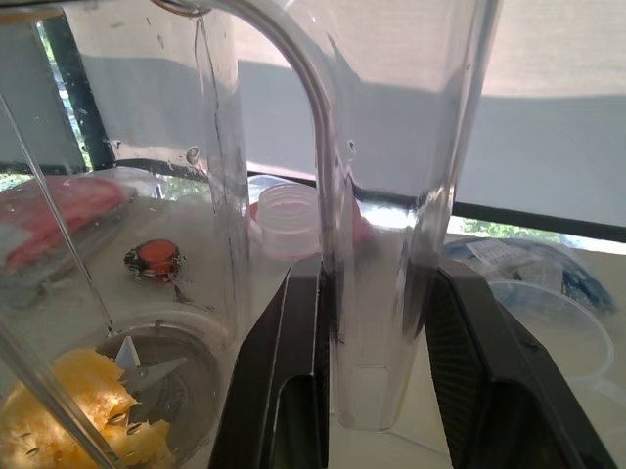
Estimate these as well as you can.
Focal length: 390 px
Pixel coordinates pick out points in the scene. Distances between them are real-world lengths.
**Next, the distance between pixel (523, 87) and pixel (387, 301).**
64.6 cm.

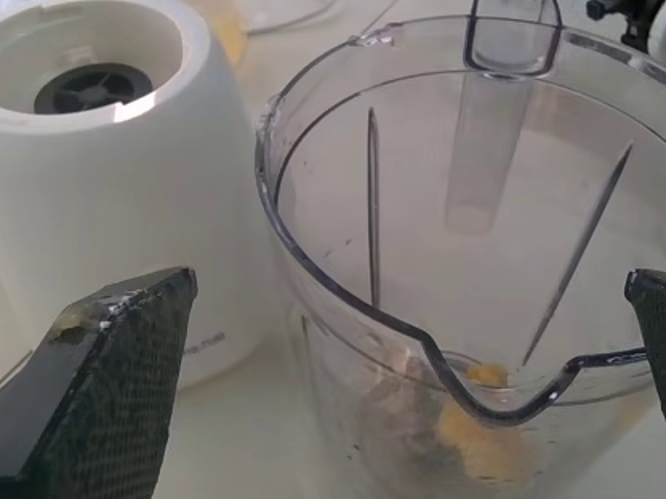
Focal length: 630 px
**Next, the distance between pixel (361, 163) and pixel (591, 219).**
8.1 cm.

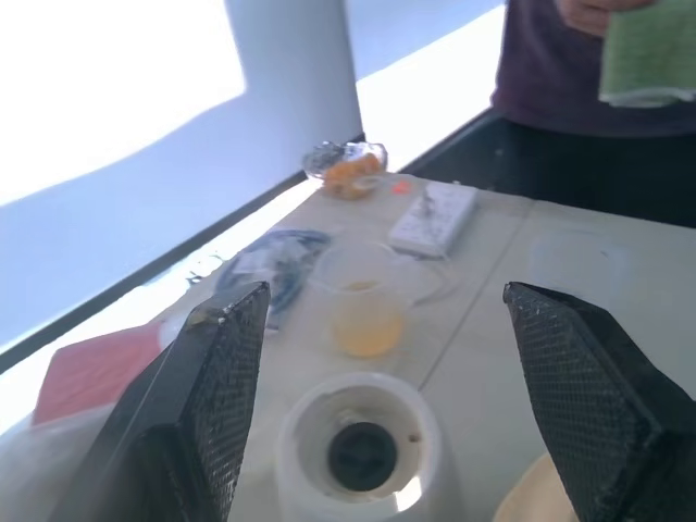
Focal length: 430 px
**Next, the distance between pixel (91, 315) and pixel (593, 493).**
78.5 cm.

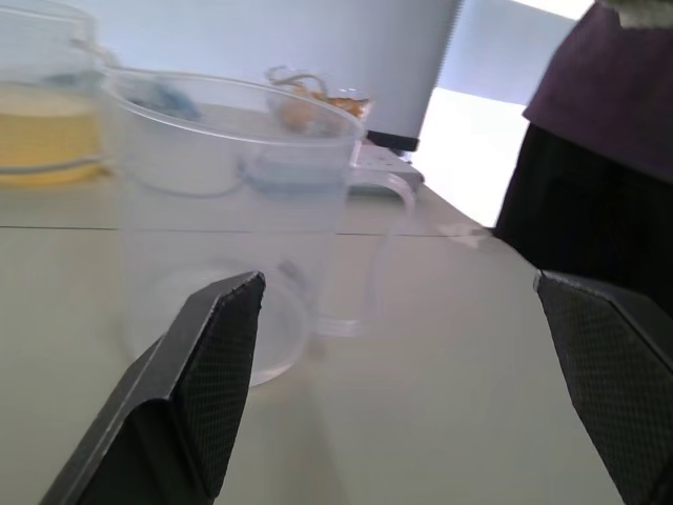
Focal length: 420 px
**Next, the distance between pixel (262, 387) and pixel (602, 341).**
12.7 cm.

